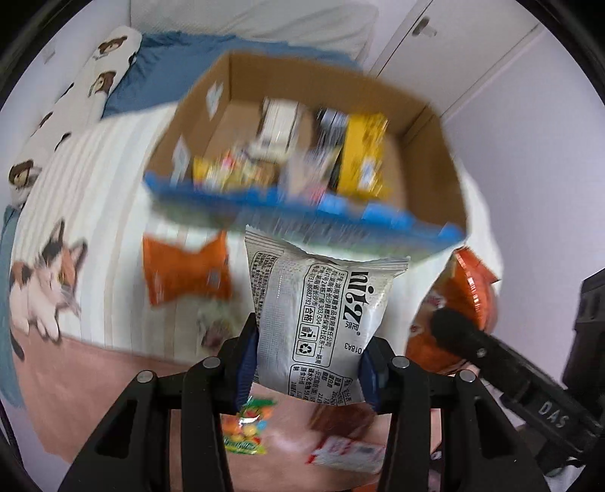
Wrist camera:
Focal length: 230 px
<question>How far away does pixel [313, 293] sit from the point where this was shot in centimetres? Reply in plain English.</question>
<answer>The depth is 10.1 centimetres.</answer>
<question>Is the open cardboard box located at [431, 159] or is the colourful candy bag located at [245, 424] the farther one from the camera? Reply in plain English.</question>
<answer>The open cardboard box is further.</answer>
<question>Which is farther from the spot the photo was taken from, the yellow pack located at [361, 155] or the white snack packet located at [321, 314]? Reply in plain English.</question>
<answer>The yellow pack sits farther back.</answer>
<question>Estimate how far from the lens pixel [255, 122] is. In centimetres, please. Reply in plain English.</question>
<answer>Maybe 31.5 centimetres.</answer>
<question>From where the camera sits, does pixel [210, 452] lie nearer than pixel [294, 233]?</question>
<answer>Yes</answer>
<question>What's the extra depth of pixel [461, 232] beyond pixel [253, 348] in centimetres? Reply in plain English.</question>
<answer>Just about 13.1 centimetres.</answer>
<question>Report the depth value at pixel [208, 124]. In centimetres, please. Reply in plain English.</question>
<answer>The camera is 26.7 centimetres from pixel [208, 124].</answer>
